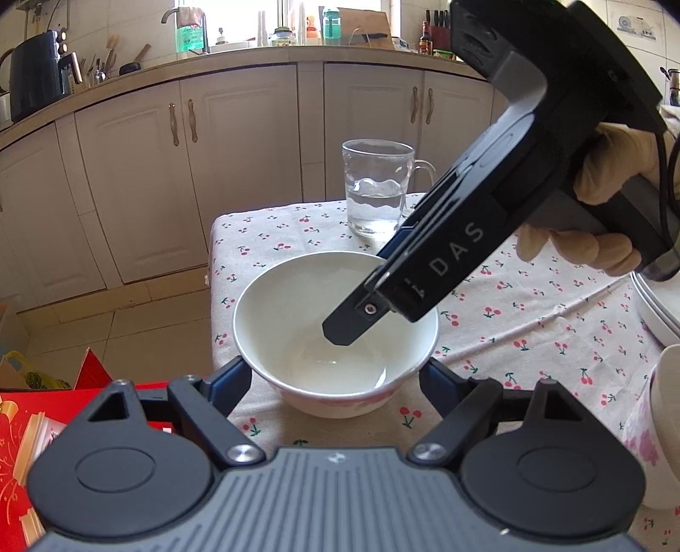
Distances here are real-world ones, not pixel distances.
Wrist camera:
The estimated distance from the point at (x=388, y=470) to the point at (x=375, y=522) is 1.3 centimeters.
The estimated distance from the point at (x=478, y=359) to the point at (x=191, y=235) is 107.1 centimeters.
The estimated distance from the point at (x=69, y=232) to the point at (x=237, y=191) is 67.2 centimeters.
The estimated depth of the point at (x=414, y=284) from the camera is 9.8 centimeters.
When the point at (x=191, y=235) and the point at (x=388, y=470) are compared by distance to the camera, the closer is the point at (x=388, y=470).
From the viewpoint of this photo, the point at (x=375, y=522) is 4.0 centimeters away.
